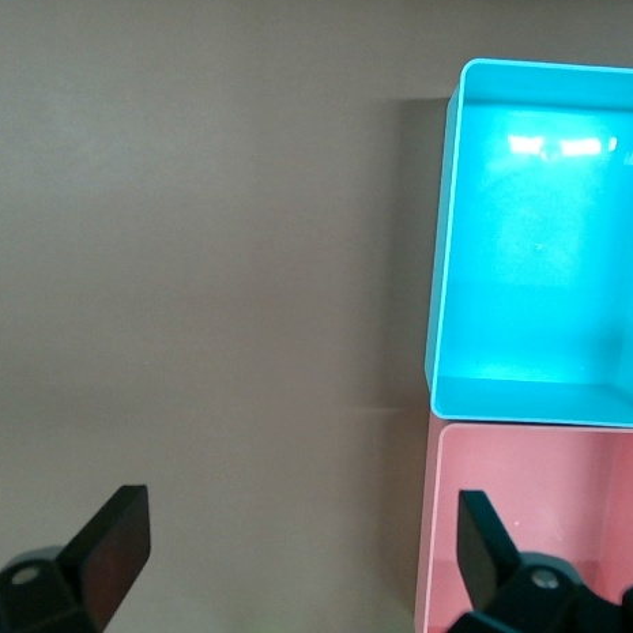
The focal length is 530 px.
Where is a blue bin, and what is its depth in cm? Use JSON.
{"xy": [586, 170], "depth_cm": 55.3}
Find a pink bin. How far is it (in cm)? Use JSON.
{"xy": [586, 496], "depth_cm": 61.7}
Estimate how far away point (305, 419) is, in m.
0.601
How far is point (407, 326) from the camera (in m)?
0.582
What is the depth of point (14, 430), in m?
0.602
